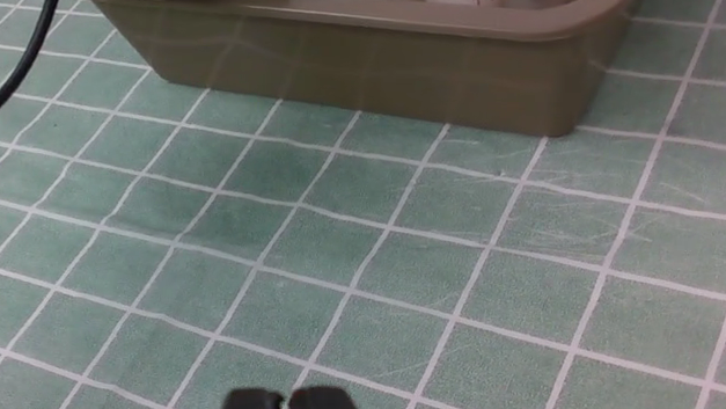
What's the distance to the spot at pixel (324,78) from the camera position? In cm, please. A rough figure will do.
52 centimetres
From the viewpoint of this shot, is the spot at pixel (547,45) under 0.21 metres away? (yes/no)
no
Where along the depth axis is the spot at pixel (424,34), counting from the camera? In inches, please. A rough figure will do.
18 inches
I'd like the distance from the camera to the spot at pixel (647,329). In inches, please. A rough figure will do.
16 inches
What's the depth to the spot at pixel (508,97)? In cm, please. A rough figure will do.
48 centimetres
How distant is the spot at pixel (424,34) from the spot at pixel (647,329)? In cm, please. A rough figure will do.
15 centimetres
